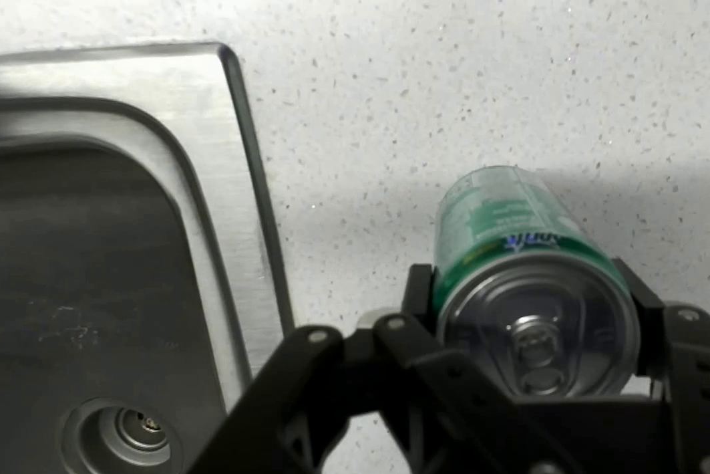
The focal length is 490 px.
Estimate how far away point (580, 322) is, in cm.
13.1
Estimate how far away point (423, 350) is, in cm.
11.1
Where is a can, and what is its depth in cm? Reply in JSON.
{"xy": [532, 299], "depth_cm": 13.0}
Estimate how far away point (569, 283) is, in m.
0.13
